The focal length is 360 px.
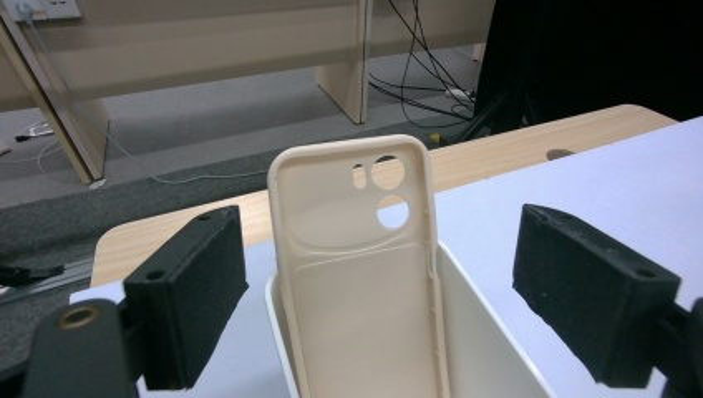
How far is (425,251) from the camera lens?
7.73 inches

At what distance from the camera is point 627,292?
0.207ft

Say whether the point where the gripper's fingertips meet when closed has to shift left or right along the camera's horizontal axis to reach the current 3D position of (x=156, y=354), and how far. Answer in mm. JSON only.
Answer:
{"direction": "left", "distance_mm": 46}

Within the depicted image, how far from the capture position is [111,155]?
63.23 inches

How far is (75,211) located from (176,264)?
160.9 cm

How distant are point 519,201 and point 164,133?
1780 mm

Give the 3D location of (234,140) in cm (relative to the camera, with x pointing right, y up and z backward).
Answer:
(-54.6, 27.6, -170.5)

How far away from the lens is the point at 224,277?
3.36 inches

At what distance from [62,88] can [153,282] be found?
155.4 centimetres

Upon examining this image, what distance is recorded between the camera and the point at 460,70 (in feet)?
7.551

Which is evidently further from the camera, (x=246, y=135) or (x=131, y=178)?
(x=246, y=135)

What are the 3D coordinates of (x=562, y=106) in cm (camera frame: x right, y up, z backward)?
(78.3, 33.4, -130.7)

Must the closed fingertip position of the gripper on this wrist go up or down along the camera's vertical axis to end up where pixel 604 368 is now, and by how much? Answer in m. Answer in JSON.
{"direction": "down", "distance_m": 0.026}

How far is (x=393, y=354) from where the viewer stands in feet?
0.647

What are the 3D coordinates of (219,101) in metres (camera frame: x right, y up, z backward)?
(-0.727, 0.539, -2.005)

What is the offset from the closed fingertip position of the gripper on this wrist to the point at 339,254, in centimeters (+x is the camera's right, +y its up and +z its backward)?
(-1.6, -2.3, -7.3)

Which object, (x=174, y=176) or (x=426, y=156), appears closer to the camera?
(x=426, y=156)

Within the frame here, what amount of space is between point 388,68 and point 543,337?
2.136 m

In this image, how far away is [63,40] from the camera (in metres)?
1.143

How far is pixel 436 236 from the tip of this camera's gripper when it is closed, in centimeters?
8.7

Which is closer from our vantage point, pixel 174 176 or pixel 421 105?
pixel 174 176

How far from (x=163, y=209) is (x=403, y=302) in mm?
1360

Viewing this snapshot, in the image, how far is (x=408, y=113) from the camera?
1.878m

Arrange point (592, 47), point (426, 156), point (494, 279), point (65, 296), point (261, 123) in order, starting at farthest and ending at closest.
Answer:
point (261, 123) > point (592, 47) > point (65, 296) > point (494, 279) > point (426, 156)

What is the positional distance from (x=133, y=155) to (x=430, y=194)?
1.759 meters

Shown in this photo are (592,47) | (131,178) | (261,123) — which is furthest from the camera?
(261,123)

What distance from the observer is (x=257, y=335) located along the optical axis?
0.260 metres
